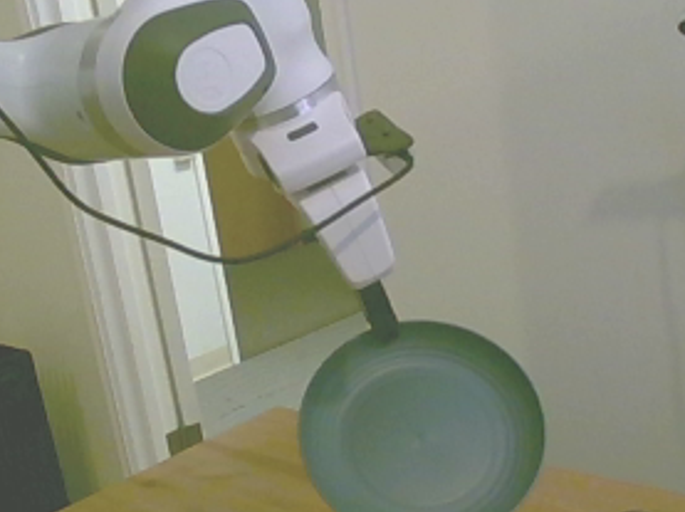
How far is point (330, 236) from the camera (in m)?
0.65
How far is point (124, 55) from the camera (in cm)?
57.1
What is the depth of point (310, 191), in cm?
65.4
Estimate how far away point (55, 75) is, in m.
0.62
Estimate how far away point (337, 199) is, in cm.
65.0
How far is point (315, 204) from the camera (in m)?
0.65
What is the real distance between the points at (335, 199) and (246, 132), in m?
0.09
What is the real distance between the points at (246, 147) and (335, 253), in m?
0.10
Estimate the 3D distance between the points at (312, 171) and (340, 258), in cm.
6.2
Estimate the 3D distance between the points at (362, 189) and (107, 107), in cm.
17.0
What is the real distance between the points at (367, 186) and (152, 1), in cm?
17.8
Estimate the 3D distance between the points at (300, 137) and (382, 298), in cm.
17.1
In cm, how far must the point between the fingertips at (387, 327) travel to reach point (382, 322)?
1.5
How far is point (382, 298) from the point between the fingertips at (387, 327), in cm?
3.7
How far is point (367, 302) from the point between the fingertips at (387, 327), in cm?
4.0
